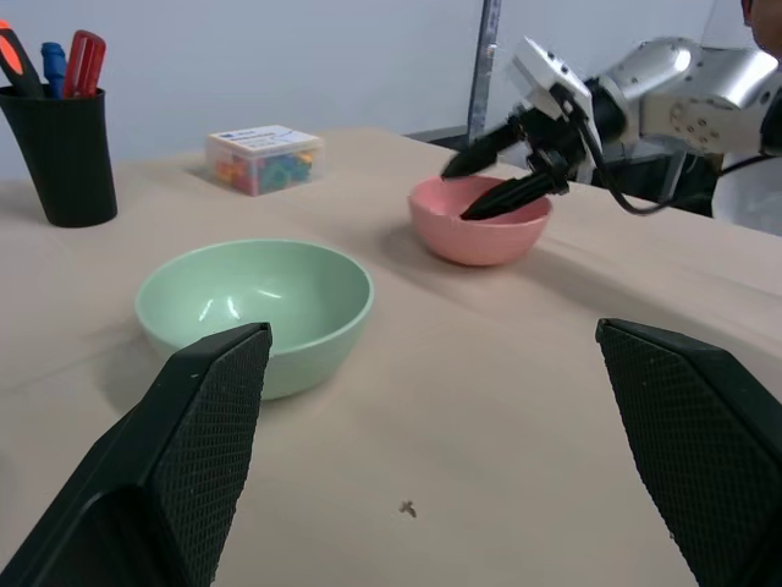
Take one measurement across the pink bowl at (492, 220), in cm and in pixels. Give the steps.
True span ≈ 11.4 cm
Endpoints: (412, 220), (548, 220)
Apparent span = 548 − 412 = 136 px
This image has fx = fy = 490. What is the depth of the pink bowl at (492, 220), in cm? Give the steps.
Depth = focal length × true span ÷ apparent span = 490 × 11.4 ÷ 136 = 41.1 cm
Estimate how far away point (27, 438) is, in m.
0.250
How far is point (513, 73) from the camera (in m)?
0.350
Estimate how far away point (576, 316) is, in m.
0.379
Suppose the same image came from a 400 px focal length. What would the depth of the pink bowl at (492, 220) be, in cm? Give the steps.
Depth = focal length × true span ÷ apparent span = 400 × 11.4 ÷ 136 = 33.5 cm
